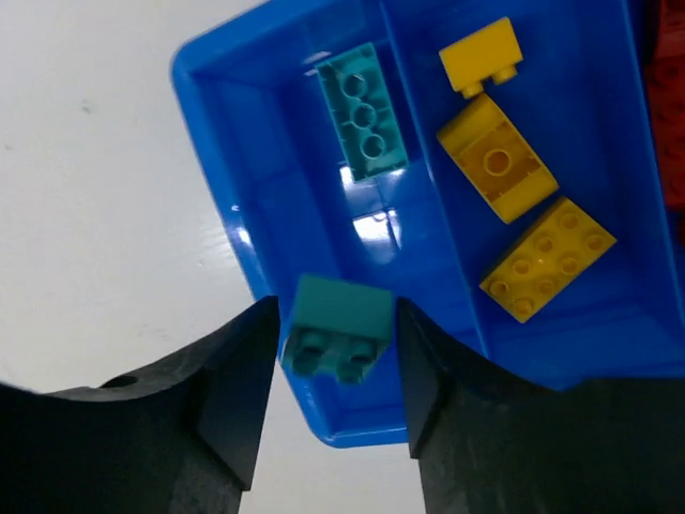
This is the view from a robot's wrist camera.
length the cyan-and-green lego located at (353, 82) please 6.2 cm
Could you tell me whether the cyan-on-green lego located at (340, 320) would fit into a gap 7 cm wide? yes
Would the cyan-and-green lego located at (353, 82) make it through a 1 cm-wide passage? no
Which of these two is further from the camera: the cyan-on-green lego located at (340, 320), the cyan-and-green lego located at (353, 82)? the cyan-and-green lego
